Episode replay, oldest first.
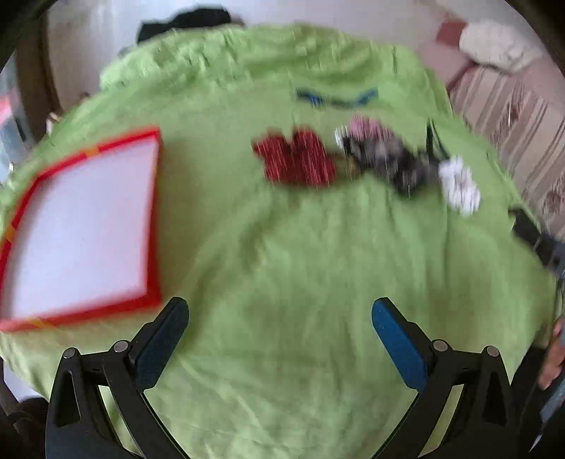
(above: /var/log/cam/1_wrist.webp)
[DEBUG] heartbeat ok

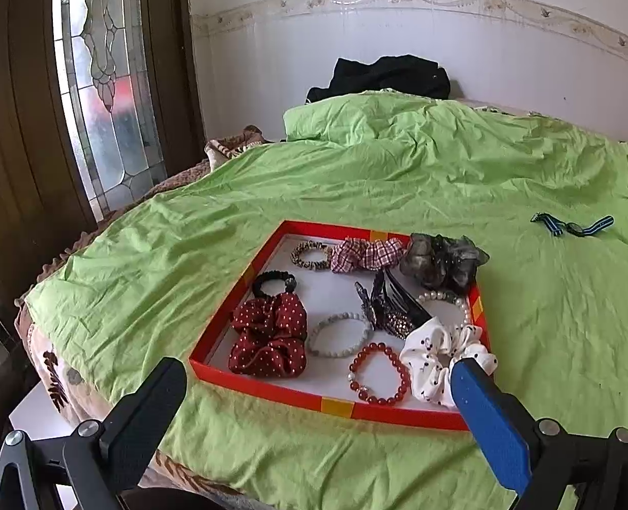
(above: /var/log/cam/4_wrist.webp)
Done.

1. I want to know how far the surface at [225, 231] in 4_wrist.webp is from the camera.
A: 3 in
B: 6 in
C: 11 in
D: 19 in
D
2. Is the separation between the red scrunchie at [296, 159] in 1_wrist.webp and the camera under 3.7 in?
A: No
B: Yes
A
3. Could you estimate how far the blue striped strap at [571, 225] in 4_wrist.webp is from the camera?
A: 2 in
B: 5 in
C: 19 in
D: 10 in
C
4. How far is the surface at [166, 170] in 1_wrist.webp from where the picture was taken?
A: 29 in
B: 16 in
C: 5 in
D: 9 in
D
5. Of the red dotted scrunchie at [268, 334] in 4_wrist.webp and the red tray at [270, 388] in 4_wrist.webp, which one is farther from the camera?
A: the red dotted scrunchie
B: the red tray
A
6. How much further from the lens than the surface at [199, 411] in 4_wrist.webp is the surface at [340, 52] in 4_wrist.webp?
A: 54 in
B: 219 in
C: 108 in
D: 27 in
D
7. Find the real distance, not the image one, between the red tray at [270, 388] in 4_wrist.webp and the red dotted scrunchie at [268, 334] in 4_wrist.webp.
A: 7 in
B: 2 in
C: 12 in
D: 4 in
B
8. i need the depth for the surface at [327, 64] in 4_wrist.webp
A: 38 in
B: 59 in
A
